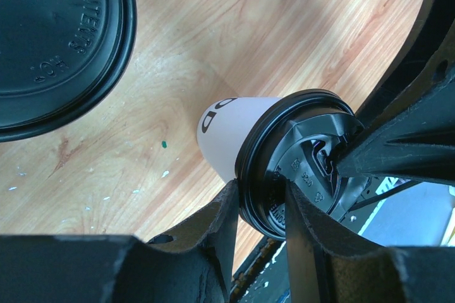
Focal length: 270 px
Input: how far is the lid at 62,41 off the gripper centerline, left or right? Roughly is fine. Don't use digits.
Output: left by fifty-eight millimetres
